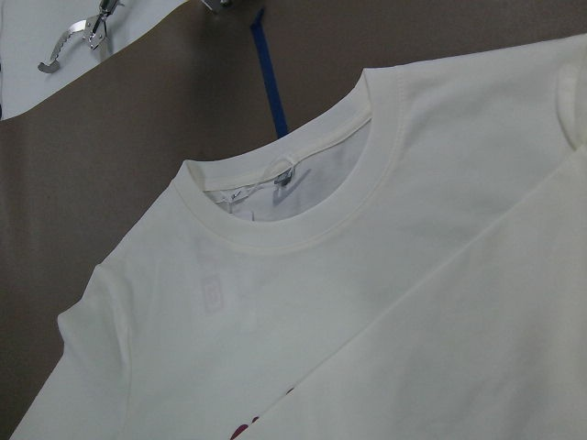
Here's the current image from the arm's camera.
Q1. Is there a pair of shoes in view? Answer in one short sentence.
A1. No, there are no shoes in view.

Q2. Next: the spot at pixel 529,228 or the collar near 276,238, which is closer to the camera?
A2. the spot at pixel 529,228

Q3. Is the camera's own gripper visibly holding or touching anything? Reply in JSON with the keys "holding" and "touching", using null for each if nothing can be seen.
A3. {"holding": null, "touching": null}

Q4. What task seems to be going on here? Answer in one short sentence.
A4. A piece of clothing seems to be being folded or laid out on a surface.

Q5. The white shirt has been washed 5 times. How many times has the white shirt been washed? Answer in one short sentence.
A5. The white shirt has been washed 5 times.

